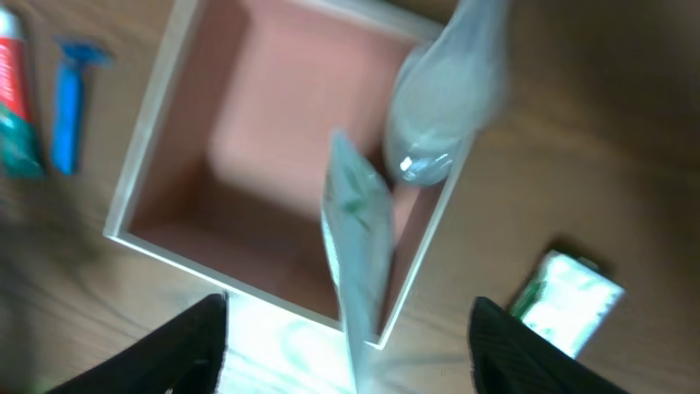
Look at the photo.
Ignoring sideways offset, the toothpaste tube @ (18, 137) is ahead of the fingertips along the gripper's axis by 231 mm.
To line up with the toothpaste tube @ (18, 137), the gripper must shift left.
